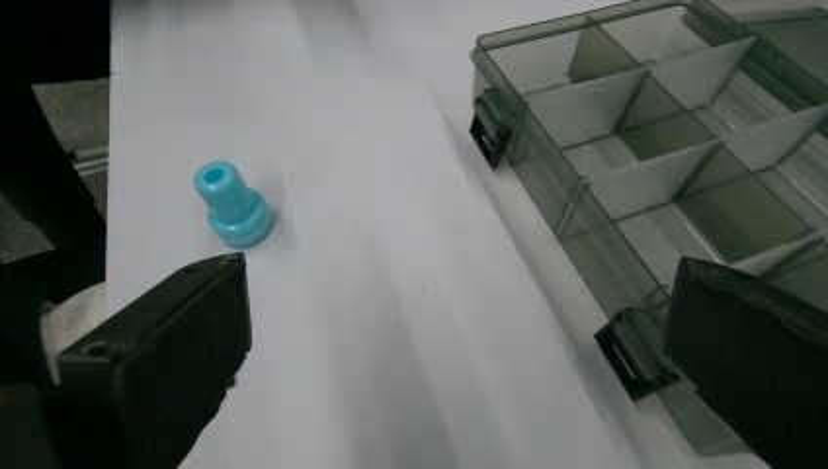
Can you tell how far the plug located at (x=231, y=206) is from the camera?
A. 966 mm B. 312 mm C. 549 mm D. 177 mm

D. 177 mm

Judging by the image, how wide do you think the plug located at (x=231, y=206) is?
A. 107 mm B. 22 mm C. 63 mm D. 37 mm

B. 22 mm

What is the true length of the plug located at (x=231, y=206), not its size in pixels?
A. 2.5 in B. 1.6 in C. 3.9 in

B. 1.6 in

